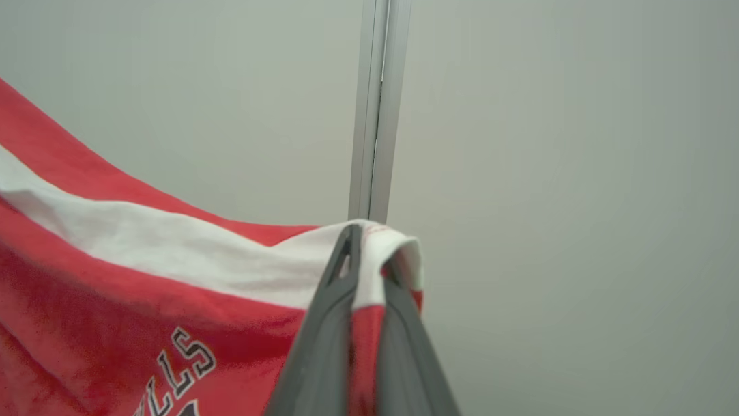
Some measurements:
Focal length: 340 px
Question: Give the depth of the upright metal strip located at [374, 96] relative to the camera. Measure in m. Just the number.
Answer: 0.523

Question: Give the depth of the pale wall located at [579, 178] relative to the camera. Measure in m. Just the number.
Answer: 0.493

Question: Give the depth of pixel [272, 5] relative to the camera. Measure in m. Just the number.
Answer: 0.517

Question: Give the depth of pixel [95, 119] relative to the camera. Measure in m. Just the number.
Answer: 0.623

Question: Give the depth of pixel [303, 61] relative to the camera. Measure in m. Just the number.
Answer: 0.530

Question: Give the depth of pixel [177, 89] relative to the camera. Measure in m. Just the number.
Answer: 0.578

